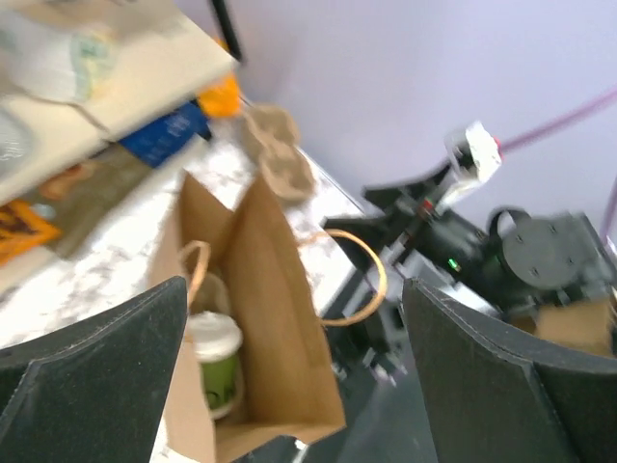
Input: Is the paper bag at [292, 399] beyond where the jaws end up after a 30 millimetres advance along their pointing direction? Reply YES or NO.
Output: YES
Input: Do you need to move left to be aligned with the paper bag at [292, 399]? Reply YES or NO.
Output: YES
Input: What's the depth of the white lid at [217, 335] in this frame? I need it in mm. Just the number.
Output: 493
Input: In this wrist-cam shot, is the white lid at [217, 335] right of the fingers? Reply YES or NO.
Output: NO
